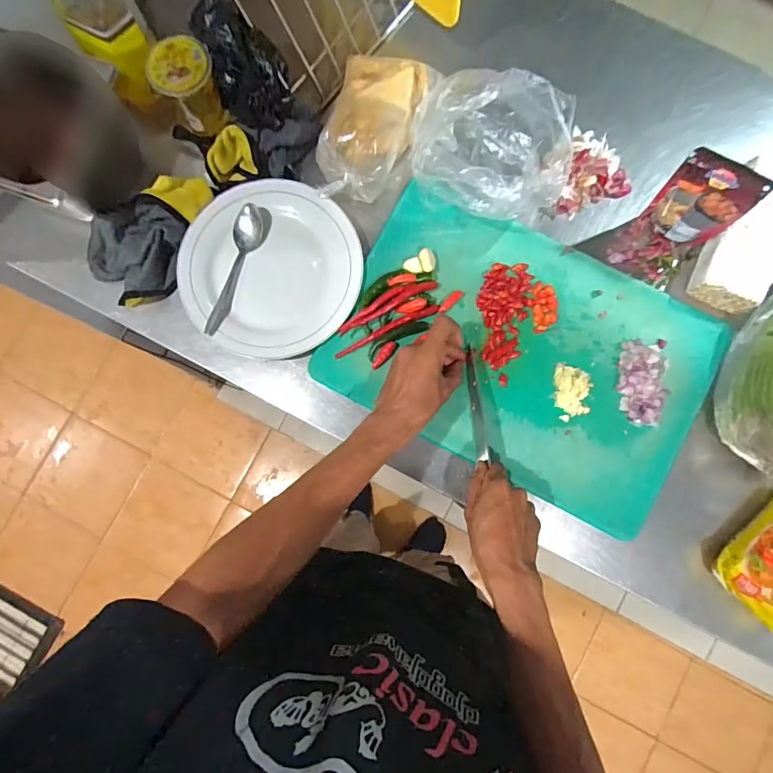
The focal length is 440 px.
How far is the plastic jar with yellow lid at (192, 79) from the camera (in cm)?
50.6
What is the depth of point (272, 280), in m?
0.52
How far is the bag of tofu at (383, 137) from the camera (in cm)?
51.8
